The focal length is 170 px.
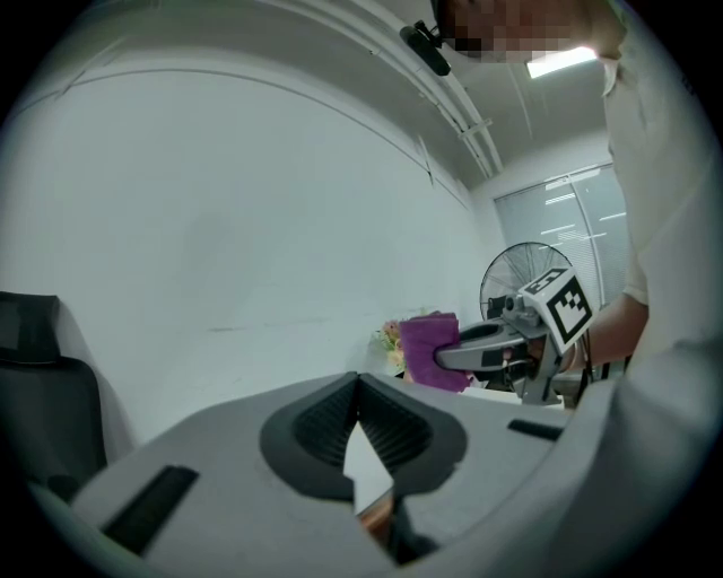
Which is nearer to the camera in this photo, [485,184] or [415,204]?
[415,204]

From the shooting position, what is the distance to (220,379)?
12.35 inches

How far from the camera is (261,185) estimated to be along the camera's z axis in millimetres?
428

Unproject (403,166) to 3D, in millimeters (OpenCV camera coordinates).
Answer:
(278, -813, 967)

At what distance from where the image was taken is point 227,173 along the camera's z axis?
0.364 meters

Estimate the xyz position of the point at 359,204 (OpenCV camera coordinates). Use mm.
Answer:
(-8, -353, 668)

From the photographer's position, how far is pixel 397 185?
0.871 meters

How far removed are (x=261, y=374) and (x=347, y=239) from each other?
50.3 centimetres

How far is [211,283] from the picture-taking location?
13.14 inches

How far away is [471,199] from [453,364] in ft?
8.912

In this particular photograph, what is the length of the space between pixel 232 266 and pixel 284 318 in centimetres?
19.2

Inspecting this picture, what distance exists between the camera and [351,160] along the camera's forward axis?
68.1cm

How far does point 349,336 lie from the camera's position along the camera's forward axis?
1.815 feet

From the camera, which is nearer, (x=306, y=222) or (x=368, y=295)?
(x=306, y=222)

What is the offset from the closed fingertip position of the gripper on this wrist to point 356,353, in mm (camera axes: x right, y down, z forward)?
(-26, 168, 452)

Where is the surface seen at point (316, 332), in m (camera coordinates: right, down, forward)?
(-0.133, 0.128, 0.488)

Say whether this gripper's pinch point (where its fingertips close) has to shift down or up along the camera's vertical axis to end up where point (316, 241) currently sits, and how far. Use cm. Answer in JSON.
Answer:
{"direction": "up", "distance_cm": 20.9}

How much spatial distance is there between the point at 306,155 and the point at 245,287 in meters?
0.540

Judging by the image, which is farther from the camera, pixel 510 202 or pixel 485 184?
pixel 485 184

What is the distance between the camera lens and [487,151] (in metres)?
1.416

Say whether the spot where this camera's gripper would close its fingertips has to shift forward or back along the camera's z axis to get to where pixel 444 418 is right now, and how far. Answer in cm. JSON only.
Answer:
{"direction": "back", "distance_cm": 5.6}

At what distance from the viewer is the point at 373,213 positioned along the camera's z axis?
708 millimetres

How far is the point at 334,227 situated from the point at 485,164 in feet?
7.853

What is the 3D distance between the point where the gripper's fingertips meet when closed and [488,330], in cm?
19.0

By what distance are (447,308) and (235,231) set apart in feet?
3.722

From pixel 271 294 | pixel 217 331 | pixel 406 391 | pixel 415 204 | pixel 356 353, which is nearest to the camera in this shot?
pixel 406 391

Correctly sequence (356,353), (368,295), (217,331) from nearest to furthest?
(217,331), (356,353), (368,295)
